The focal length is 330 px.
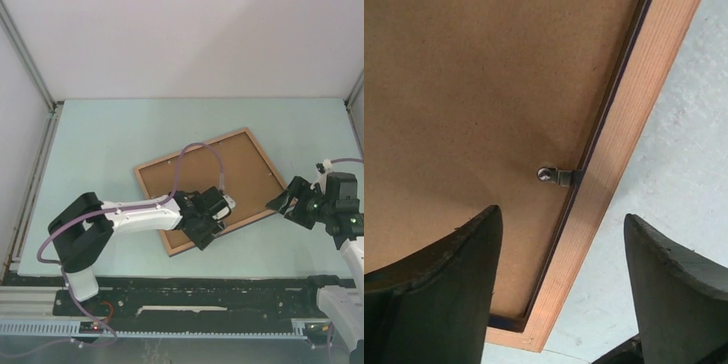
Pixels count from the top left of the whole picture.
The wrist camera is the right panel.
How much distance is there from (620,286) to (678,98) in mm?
114

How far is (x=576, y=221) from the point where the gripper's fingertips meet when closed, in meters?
0.008

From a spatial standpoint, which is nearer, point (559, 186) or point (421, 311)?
point (421, 311)

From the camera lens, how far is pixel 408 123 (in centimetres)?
14.0

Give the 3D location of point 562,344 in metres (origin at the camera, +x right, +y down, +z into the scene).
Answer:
(0.012, 0.112, 0.224)

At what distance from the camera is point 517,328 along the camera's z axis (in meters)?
0.193

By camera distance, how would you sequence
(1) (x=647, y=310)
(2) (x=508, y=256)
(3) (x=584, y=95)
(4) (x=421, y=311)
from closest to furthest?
(4) (x=421, y=311) < (1) (x=647, y=310) < (3) (x=584, y=95) < (2) (x=508, y=256)

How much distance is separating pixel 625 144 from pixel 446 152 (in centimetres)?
7.7

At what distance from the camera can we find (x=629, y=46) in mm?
115

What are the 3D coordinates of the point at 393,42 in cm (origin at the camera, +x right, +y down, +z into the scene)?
(-5.7, -5.2, 12.4)

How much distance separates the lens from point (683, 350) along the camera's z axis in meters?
0.074

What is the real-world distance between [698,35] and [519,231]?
0.117m

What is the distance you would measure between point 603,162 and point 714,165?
0.057 m

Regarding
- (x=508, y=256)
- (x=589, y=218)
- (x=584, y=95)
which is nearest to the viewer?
(x=584, y=95)

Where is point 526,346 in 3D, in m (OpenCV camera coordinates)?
(-0.011, 0.099, 0.196)

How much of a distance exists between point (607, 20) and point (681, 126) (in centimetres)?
5.7

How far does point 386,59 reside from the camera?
12.7 cm

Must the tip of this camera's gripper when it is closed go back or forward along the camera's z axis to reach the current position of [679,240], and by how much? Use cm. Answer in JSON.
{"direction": "forward", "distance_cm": 2.4}

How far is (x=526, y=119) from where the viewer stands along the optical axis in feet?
0.444

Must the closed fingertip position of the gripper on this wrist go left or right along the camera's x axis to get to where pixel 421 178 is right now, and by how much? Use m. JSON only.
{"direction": "left", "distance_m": 0.064}

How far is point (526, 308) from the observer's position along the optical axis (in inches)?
7.61

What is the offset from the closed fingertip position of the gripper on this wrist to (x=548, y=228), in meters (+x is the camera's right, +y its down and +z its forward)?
(-0.005, 0.005, 0.014)

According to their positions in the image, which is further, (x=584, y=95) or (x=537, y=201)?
(x=537, y=201)

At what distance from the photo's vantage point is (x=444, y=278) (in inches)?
3.25

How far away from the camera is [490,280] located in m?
0.129

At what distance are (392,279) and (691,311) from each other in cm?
6.9

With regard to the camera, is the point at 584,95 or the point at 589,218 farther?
the point at 589,218
